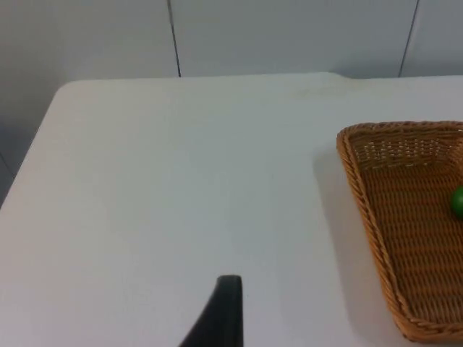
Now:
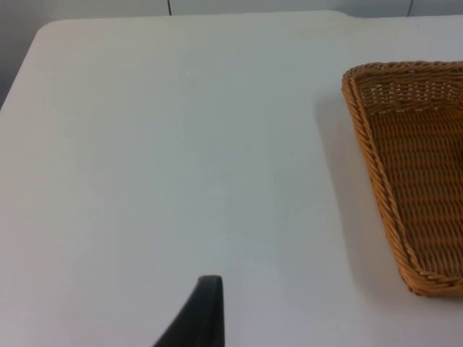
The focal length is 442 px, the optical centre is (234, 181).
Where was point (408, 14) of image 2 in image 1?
[399, 73]
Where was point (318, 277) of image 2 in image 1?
[317, 325]
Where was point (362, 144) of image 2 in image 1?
[356, 198]
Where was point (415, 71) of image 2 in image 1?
[404, 130]
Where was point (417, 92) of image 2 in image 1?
[407, 149]
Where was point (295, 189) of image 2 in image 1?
[295, 239]
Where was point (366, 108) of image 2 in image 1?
[360, 163]
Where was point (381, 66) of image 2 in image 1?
[373, 126]
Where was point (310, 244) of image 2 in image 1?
[309, 292]
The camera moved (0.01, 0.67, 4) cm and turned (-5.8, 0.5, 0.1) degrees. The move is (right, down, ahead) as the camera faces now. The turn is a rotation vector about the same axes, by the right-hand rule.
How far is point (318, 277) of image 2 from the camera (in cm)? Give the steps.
Match in image 1: (317, 325)
Lens distortion: small
With the camera's turn undone = (317, 325) rotated by (5.8, -0.5, -0.1) degrees = (311, 277)
Disparity in x = 311 - 318 = -7 px, too small to triangulate
Depth by eye: about 43.4 cm
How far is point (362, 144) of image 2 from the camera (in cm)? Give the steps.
Match in image 1: (356, 198)
Lens distortion: small
With the camera's turn undone = (356, 198) rotated by (5.8, -0.5, -0.1) degrees = (352, 153)
Disparity in x = 352 - 362 = -10 px
Pixels from centre = 352 - 234 = 118 px
Depth = (focal length * move right - pixels from centre * move ahead) / disparity = (442 * 0.01 - 118 * 4) / (-10) = (4.42 - 472) / (-10) = -467.58 / (-10) = 46.8 cm
